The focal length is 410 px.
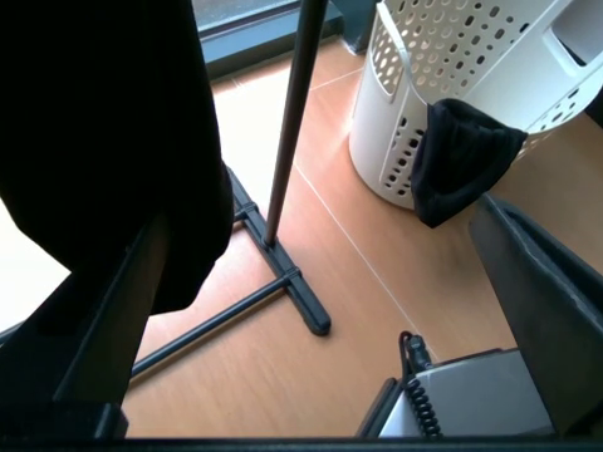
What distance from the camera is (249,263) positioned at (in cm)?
83.1

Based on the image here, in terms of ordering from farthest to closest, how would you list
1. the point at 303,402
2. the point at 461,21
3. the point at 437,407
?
the point at 461,21
the point at 303,402
the point at 437,407

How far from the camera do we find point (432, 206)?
0.66 metres

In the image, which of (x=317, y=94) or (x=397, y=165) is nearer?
(x=397, y=165)

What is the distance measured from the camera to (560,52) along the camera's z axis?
2.497 feet

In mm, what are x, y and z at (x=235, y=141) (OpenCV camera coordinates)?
(-158, -203, 978)

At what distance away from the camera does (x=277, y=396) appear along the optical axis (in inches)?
26.83

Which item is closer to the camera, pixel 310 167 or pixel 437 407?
pixel 437 407

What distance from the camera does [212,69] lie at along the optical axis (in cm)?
99.8

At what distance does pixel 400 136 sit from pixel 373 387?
43.5cm

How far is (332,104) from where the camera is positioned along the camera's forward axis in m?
1.13

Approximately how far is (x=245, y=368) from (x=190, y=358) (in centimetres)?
10.1

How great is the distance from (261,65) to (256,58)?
0.109 ft

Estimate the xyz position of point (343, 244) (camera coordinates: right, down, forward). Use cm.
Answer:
(9.0, 3.9, 87.8)

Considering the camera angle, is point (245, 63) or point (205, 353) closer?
point (205, 353)

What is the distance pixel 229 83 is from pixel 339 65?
320 mm

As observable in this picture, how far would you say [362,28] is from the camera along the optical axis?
1.10 metres

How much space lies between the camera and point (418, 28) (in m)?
0.91

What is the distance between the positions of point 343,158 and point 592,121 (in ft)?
2.31

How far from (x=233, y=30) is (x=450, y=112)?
66.7 cm

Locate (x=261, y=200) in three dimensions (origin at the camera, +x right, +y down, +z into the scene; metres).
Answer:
(-0.087, -0.057, 0.901)

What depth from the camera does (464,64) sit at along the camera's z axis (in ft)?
3.11

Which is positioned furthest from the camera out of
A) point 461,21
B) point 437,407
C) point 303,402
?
point 461,21
